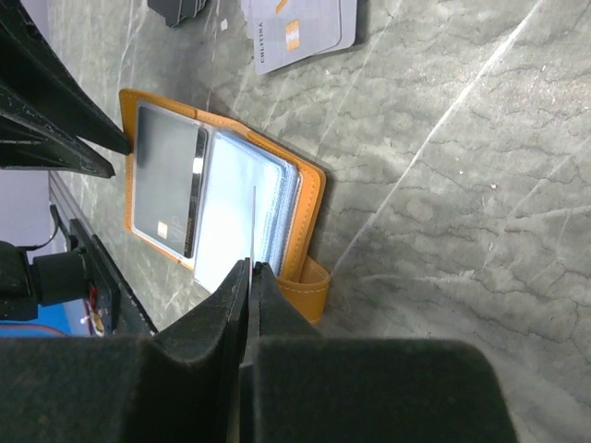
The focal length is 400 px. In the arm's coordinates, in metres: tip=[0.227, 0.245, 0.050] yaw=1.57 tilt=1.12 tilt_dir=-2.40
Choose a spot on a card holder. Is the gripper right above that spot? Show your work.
Card holder: at (303, 277)
Where the gripper would land: (332, 255)
Error right in the picture ≈ -0.013 m
Error up in the picture ≈ -0.012 m
Picture right, in the arm's axes = (cos(yaw), sin(yaw)) = (cos(1.57), sin(1.57)) = (0.001, 1.000)
Picture up, in the arm's axes = (-sin(yaw), cos(yaw)) = (-1.000, 0.001)
Move = error right × picture right + error up × picture up = -0.013 × (0.001, 1.000) + (-0.012) × (-1.000, 0.001) = (0.012, -0.013) m
Target = tip + move = (0.227, 0.245) + (0.012, -0.013) = (0.239, 0.232) m
Length of the move = √(0.012² + (-0.013)²) = 0.018 m
Lined up (within 0.02 m)? 0.018 < 0.02, so yes
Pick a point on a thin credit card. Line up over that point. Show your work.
Thin credit card: at (295, 29)
Where the gripper would land: (332, 255)
Error right in the picture ≈ -0.016 m
Error up in the picture ≈ 0.095 m
Picture right, in the arm's axes = (cos(yaw), sin(yaw)) = (cos(1.57), sin(1.57)) = (0.001, 1.000)
Picture up, in the arm's axes = (-sin(yaw), cos(yaw)) = (-1.000, 0.001)
Move = error right × picture right + error up × picture up = -0.016 × (0.001, 1.000) + 0.095 × (-1.000, 0.001) = (-0.095, -0.016) m
Target = tip + move = (0.227, 0.245) + (-0.095, -0.016) = (0.132, 0.229) m
Length of the move = √((-0.095)² + (-0.016)²) = 0.096 m
Already lined up (within 0.02 m)? 0.096 ≥ 0.02, so no
